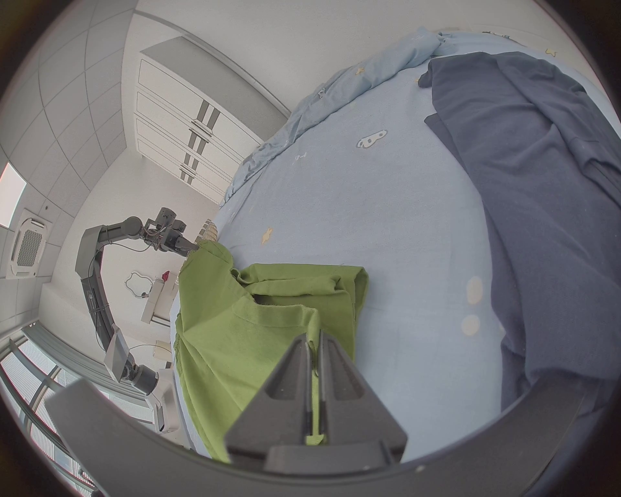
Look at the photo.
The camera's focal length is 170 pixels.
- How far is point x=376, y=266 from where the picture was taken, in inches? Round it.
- 5 inches
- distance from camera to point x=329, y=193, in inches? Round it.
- 9 inches
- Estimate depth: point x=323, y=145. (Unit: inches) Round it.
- 13 inches
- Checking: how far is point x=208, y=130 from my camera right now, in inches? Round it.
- 46 inches
